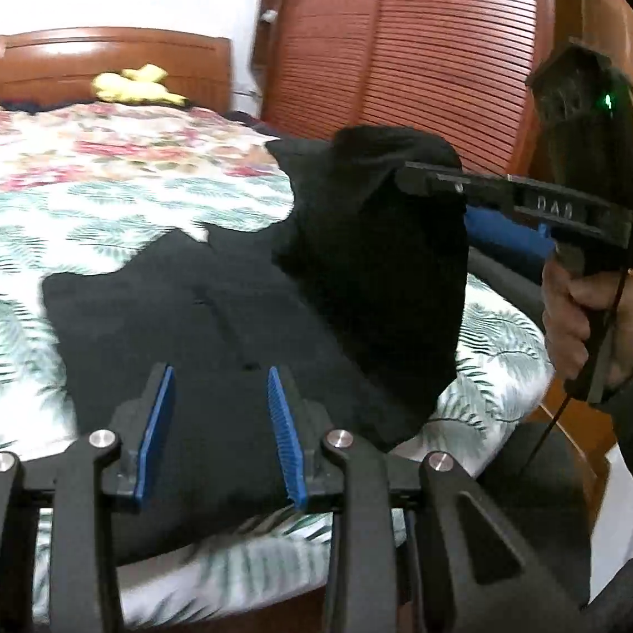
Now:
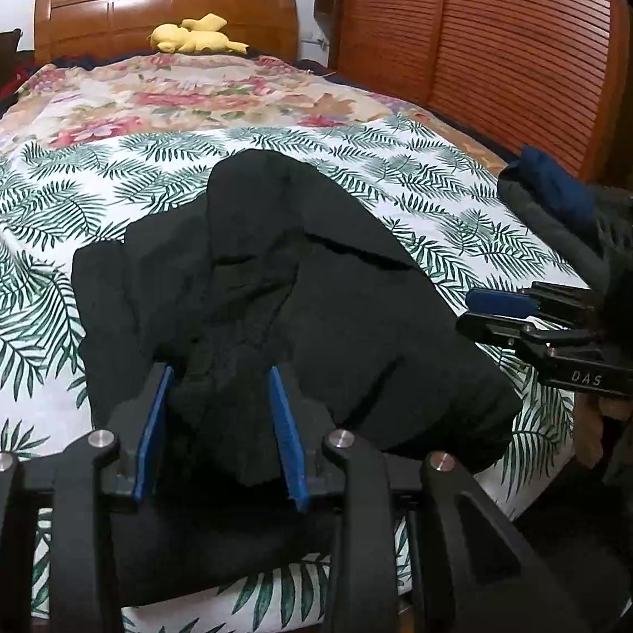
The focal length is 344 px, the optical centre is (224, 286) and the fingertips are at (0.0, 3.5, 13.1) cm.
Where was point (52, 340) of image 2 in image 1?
[16, 358]
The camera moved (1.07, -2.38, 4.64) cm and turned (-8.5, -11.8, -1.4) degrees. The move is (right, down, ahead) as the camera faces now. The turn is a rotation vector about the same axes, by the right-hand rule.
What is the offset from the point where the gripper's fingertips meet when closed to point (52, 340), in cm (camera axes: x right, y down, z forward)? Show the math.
Match in image 1: (16, 358)
Lens distortion: too large to triangulate
Depth: about 24.3 cm
Right of the camera: about -13.4 cm
Down from the camera: about 4.2 cm
From the fingertips = (right, down, depth) - fingertips = (-13.4, 4.2, 24.3) - (0.0, 3.5, 13.1) = (-13.4, 0.7, 11.2) cm
Between the fingers? no
